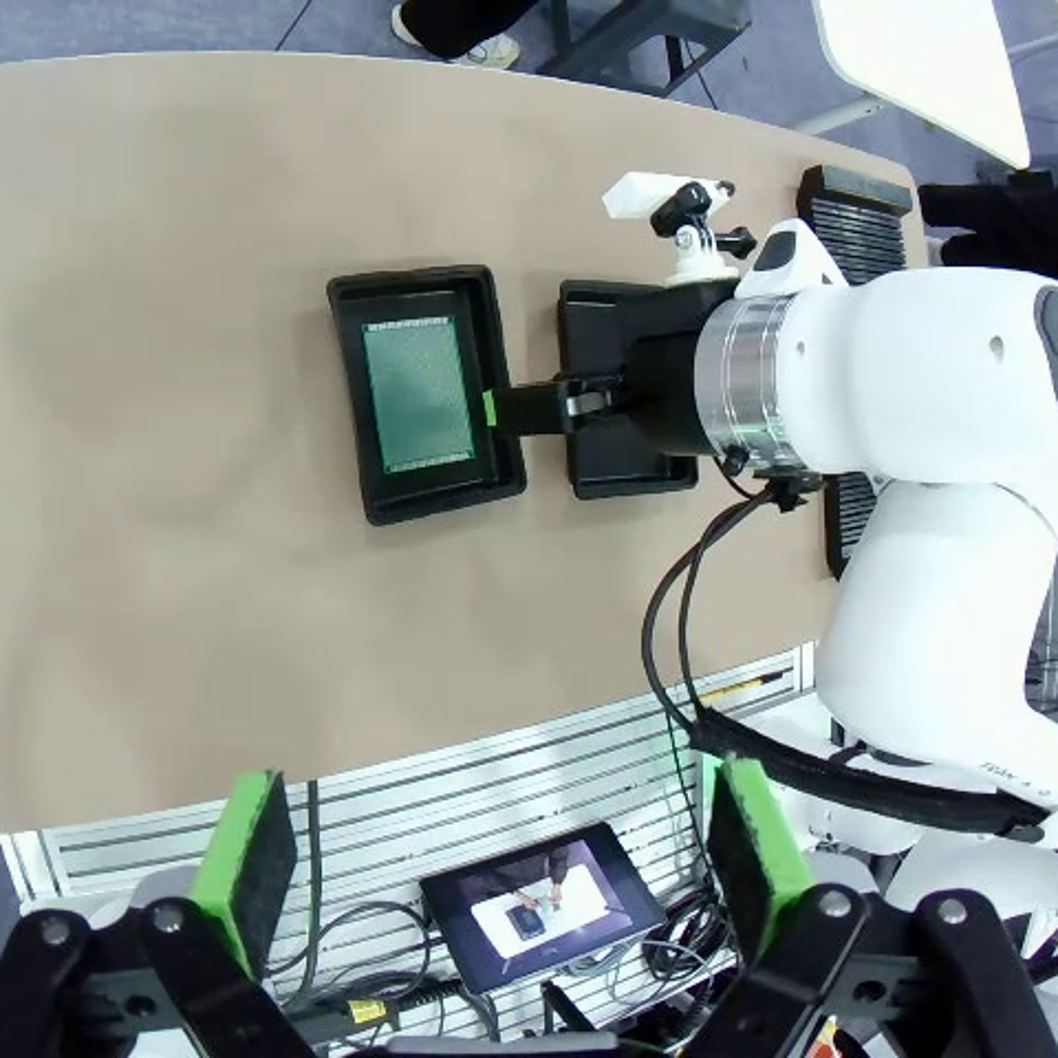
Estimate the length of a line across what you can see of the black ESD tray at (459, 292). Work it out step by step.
Real size ≈ 12.9 cm
Edge pixels: (350, 403), (507, 377)
Size in pixels = √((507 − 350)² + (403 − 377)²) = 159 px
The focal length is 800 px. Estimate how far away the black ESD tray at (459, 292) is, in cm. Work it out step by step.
Distance from the camera = focal length × real size ÷ size in pixels = 800 × 12.9 ÷ 159 = 64.9 cm
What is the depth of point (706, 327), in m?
0.363
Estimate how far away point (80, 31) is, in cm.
114.6
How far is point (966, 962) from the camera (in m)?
0.080
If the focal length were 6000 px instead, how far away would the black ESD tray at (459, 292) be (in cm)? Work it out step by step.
Distance from the camera = focal length × real size ÷ size in pixels = 6000 × 12.9 ÷ 159 = 486.8 cm
